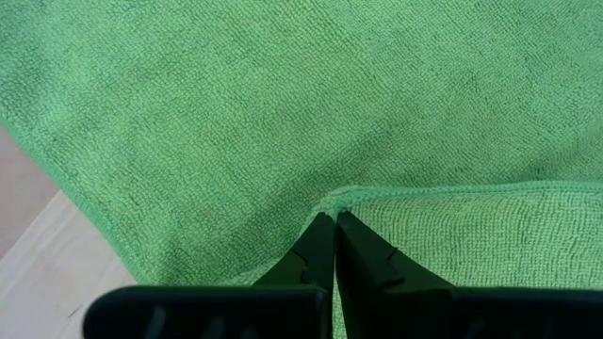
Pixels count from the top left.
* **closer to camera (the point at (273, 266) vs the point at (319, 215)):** point at (273, 266)
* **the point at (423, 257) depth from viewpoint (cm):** 12.1
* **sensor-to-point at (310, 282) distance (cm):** 6.0
